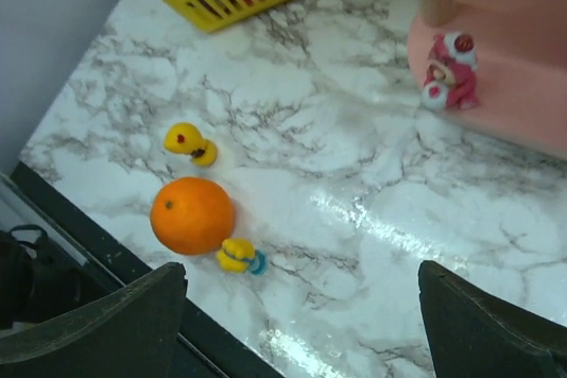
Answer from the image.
[request] Quick one: depth of the small yellow duck toy near (185, 140)?
[reply] Approximately 41 cm.
[request] Side offset from my fingertips to the orange ball?
[reply] About 10 cm left, I think.
[request] How far forward until the jaws are level with the orange ball?
[reply] That'd be 16 cm.
